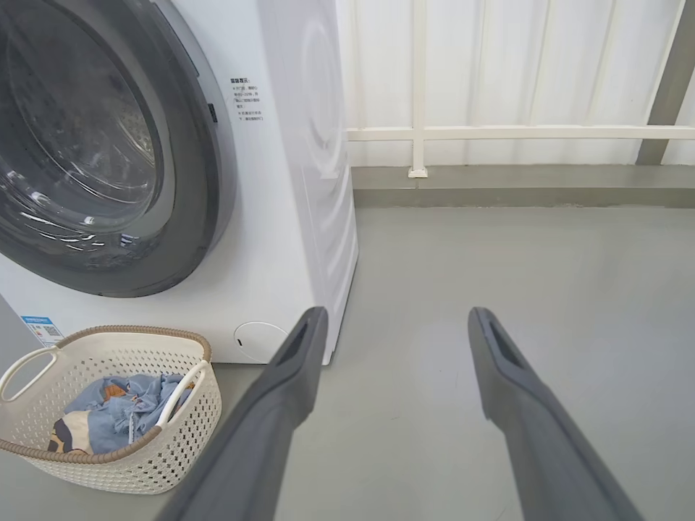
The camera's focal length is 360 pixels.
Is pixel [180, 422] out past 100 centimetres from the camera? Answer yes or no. No.
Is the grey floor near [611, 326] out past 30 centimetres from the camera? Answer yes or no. Yes.
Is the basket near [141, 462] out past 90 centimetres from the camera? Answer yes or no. No.
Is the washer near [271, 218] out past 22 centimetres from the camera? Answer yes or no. Yes.
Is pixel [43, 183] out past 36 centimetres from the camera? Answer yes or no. Yes.
